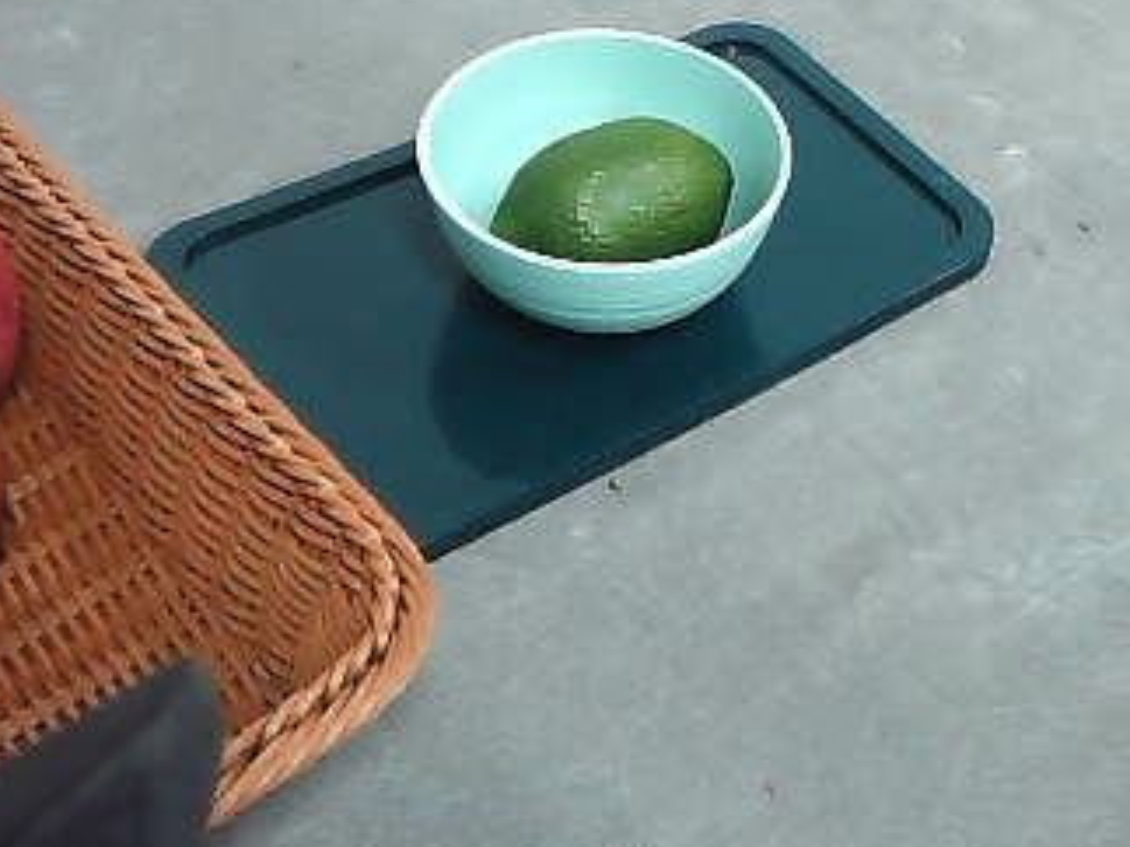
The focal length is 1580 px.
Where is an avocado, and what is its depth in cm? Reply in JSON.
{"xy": [627, 187], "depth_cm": 50.7}
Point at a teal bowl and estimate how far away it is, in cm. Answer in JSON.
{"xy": [526, 92], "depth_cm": 54.3}
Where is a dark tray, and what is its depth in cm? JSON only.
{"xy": [467, 407], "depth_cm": 49.9}
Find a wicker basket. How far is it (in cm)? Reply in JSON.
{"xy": [187, 523], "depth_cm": 43.4}
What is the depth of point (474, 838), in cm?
40.6
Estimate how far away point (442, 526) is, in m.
0.466
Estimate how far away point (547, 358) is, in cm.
51.7
